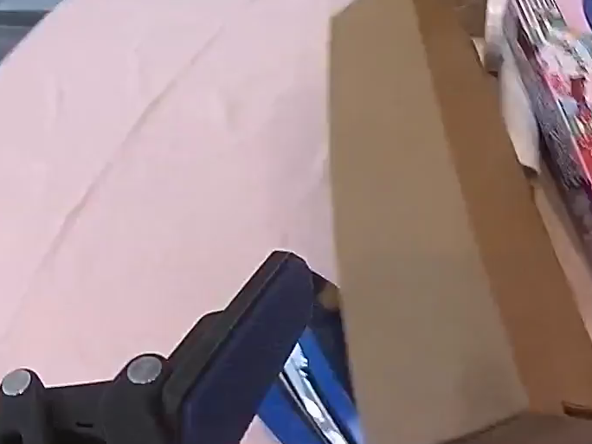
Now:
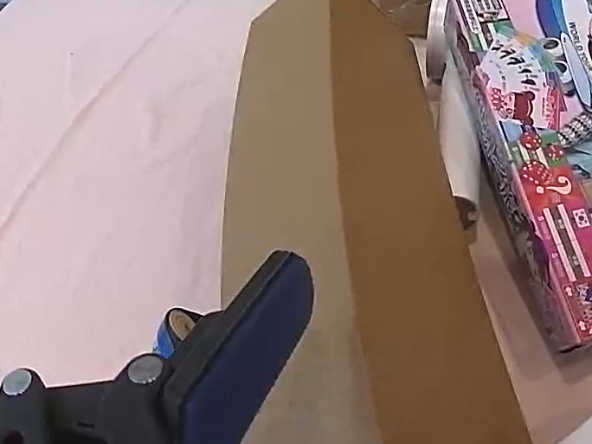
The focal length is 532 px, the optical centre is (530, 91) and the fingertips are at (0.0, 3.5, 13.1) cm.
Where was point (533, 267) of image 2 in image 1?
[589, 222]
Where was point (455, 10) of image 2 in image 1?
[515, 9]
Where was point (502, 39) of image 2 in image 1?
[557, 33]
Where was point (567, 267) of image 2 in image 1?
out of view
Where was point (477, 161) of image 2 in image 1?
[535, 136]
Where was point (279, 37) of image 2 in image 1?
[366, 34]
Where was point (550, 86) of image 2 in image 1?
out of view
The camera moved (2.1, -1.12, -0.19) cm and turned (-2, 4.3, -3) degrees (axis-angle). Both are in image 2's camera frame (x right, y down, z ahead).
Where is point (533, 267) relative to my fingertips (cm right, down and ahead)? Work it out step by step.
Match in image 1: (589, 222)
Lens distortion: too large to triangulate
Depth by eye ≈ 22.1 cm
Right of the camera ≈ 0.1 cm
Down from the camera ≈ 7.6 cm
Offset = (right, down, depth) - fingertips = (0.1, 7.6, 22.1) - (0.0, 3.5, 13.1) = (0.1, 4.1, 9.0) cm
Between the fingers? no
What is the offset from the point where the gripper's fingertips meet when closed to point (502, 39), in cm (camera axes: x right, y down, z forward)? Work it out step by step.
Match in image 1: (557, 33)
Lens distortion: small
Corrected for the turn = (557, 33) rotated by (2, -4.3, 3) degrees = (521, 15)
Disparity in y = 15 - 39 = -24 px
Pixels from centre = 15 - 91 = -76 px
Depth = (focal length * move down - pixels from centre * move ahead) / disparity = (532 * (-1.12) - (-76) * (-0.19)) / (-24) = (-595.84 - 14.44) / (-24) = -610.28 / (-24) = 25.4 cm
Right of the camera = (x - centre x) * depth / focal length = (502 - 530) * 25.4 / 532 = -1.3 cm
Down from the camera = (y - centre y) * depth / focal length = (39 - 91) * 25.4 / 532 = -2.5 cm
Offset = (right, down, depth) - fingertips = (-1.3, -2.5, 25.4) - (0.0, 3.5, 13.1) = (-1.3, -6.0, 12.3) cm
Between the fingers? no
